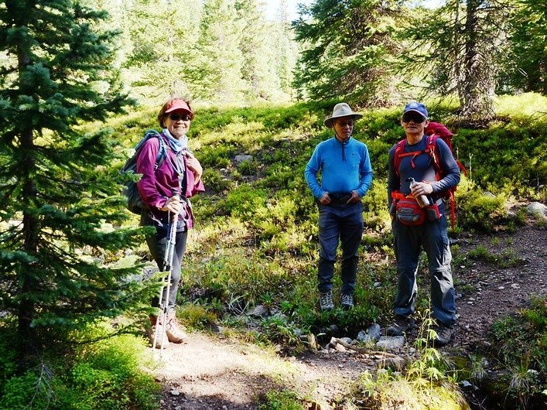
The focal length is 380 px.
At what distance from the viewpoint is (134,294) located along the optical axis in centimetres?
360

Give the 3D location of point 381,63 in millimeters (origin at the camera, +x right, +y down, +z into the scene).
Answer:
(3165, -4189, 11335)

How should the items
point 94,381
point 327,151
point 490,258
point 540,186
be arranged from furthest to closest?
point 540,186 > point 490,258 > point 327,151 > point 94,381

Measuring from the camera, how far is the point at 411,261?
17.7 feet

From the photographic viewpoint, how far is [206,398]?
386 centimetres

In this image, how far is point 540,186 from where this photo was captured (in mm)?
8659

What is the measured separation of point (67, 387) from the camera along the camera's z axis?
3247 millimetres

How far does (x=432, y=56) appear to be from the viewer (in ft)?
33.8

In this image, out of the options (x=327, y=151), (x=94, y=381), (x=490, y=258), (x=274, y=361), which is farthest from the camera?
(x=490, y=258)

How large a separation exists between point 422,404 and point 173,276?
304 cm

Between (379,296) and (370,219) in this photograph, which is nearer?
(379,296)

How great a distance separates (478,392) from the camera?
4.44 meters

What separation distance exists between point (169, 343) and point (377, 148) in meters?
7.96

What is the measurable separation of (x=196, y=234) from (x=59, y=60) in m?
6.10

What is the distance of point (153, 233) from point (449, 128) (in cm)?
946

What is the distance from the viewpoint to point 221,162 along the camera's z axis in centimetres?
1196

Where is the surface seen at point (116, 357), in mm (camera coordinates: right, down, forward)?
(-1548, 1505, 3705)

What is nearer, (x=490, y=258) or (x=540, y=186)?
(x=490, y=258)

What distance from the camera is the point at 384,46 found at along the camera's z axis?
12.6 metres

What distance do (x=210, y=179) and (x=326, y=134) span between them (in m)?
3.94

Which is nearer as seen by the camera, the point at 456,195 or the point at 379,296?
the point at 379,296

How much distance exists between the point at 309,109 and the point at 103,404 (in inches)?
478

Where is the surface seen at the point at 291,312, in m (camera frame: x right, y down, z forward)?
(0.29, 1.80, 6.41)
